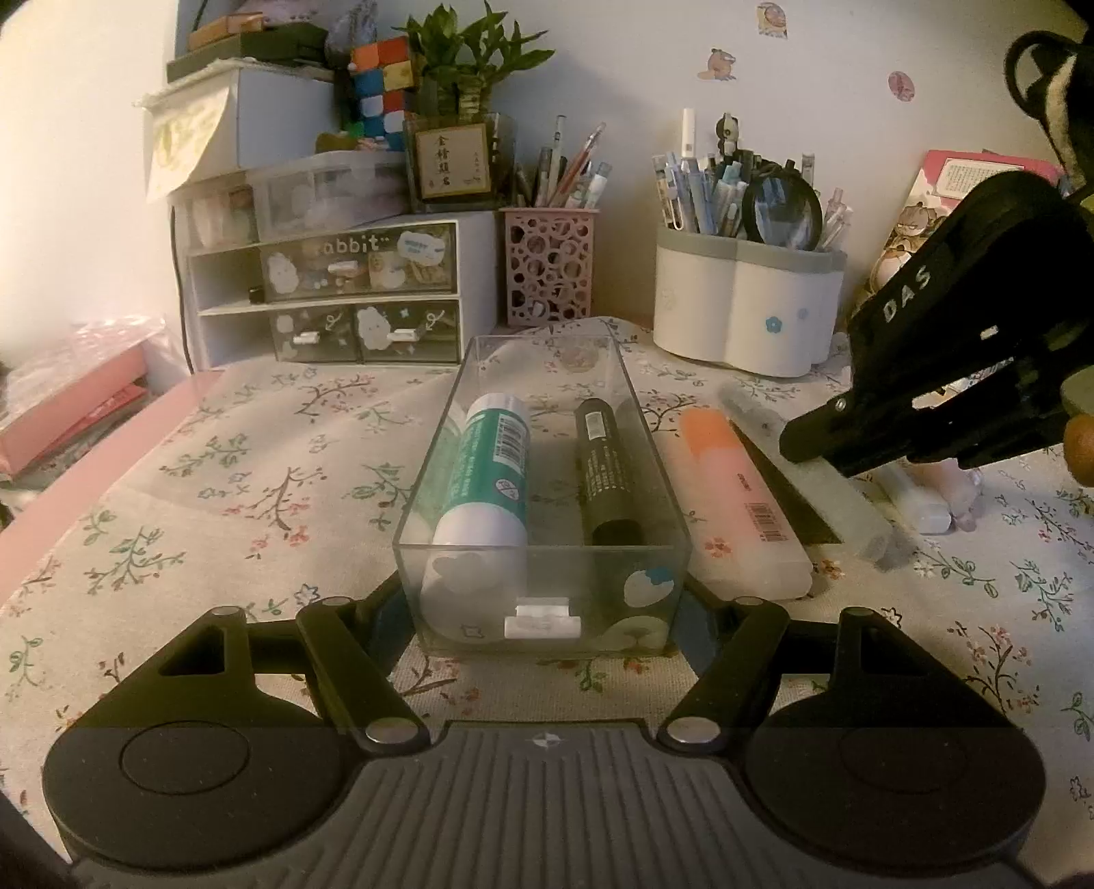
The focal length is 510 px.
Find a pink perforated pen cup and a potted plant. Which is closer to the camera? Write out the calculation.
Pink perforated pen cup: at (550, 267), depth ≈ 37.8 cm
Potted plant: at (472, 69), depth ≈ 30.6 cm
Compare the depths: 30.6 < 37.8
Closer: potted plant
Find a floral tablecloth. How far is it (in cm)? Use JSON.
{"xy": [273, 479], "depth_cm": 21.1}
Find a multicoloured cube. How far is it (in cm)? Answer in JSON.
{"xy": [380, 85], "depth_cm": 30.5}
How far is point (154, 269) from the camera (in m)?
0.427
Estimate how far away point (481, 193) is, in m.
0.340
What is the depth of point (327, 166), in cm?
24.7
